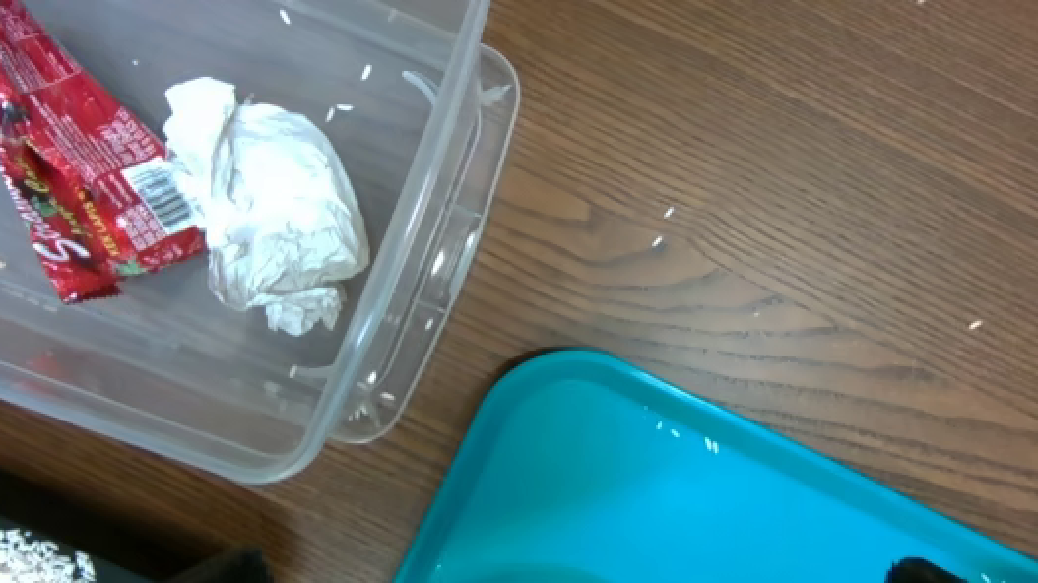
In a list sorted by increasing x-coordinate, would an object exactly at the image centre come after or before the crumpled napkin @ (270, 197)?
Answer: after
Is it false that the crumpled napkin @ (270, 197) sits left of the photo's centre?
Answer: no
